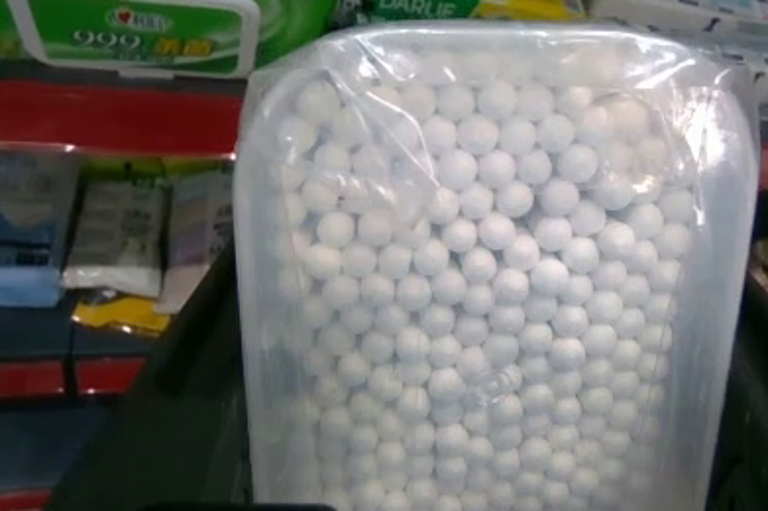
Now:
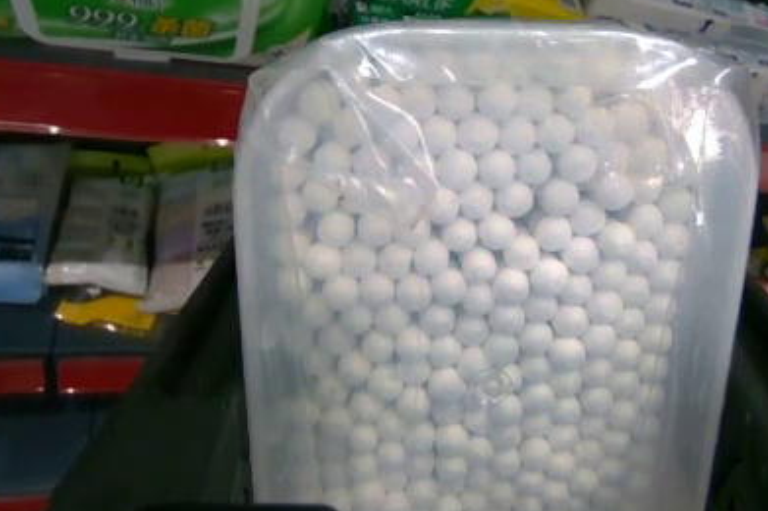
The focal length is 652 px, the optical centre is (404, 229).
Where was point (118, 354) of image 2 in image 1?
[129, 355]
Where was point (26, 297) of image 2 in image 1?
[44, 301]
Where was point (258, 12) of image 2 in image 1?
[258, 30]
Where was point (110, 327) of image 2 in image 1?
[126, 328]
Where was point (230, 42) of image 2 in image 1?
[232, 59]
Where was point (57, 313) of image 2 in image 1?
[74, 316]
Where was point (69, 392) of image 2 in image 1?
[90, 392]
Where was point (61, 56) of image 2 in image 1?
[68, 76]
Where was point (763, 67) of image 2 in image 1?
out of view
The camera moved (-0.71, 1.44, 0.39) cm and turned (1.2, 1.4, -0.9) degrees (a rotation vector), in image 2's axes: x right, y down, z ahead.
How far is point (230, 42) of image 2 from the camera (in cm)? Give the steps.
In image 1: (232, 59)
Lens distortion: small
Without the rotation = (232, 59) rotated by (-1.2, -1.4, 0.9) degrees = (218, 70)
Disparity in y = 70 - 42 = 28 px
Pixels from centre = 70 - 229 = -159 px
Depth = (focal length · move down - pixels from centre · move ahead) / disparity = (652 · 1.44 - (-159) · 0.39) / 28 = (938.88 - (-62.01)) / 28 = 1000.89 / 28 = 35.7 cm
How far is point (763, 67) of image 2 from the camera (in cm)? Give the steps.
In image 1: out of view, so can't triangulate
Depth by eye ≈ 48.0 cm
